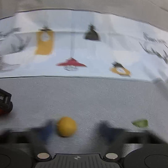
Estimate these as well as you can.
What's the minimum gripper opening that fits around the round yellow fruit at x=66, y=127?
27 millimetres
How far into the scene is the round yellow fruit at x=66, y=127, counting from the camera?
141 millimetres
